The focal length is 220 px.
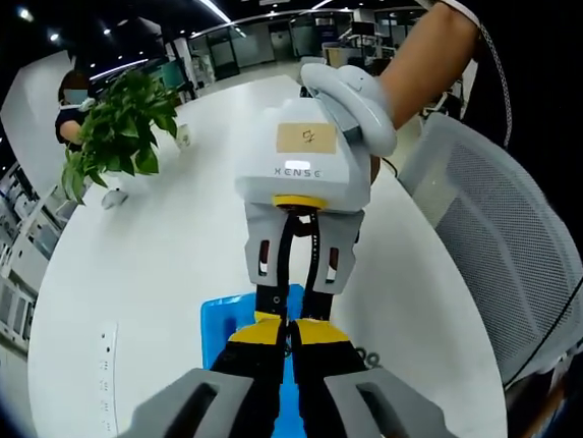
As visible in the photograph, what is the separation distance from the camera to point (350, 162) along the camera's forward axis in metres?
0.09

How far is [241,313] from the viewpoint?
9.58 inches

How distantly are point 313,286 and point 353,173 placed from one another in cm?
9.1

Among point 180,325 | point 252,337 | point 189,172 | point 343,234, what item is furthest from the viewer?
point 189,172

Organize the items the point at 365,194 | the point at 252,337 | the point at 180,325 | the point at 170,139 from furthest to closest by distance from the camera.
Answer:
the point at 170,139 > the point at 180,325 > the point at 365,194 > the point at 252,337

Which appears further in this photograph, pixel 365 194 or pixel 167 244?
pixel 167 244

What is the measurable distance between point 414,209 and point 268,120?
0.33m

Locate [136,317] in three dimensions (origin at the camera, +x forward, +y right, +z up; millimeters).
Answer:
(262, -258, -164)

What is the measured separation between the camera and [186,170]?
545mm

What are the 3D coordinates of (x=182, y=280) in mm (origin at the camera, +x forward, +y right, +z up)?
(305, -175, -99)

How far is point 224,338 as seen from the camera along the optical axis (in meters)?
0.23

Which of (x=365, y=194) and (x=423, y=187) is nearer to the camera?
(x=365, y=194)

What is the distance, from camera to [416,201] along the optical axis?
1.250ft

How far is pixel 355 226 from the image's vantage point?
5.71 inches

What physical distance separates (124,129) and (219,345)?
1.445 feet

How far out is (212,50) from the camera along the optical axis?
168.22 inches

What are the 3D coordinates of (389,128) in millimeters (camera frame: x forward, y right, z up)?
(86, 45, 42)

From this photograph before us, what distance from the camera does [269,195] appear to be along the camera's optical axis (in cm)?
9.8

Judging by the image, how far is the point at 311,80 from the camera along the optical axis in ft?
0.30

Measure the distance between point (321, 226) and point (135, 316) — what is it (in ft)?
1.12

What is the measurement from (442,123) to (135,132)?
22.53 inches

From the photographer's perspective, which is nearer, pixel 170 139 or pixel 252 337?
pixel 252 337
